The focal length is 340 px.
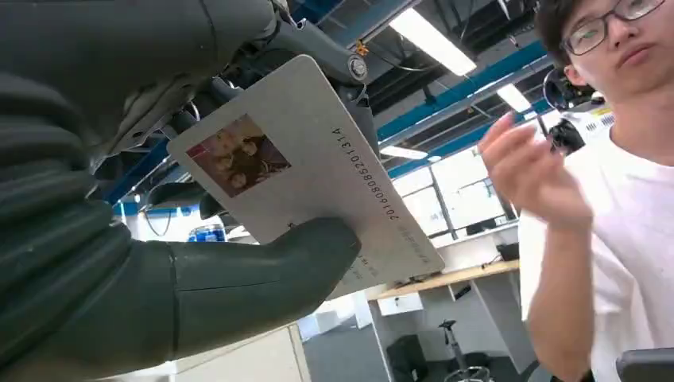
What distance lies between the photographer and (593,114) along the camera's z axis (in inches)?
53.44

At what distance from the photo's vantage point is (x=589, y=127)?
4.407 ft

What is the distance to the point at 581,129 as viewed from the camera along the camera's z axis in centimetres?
135.1
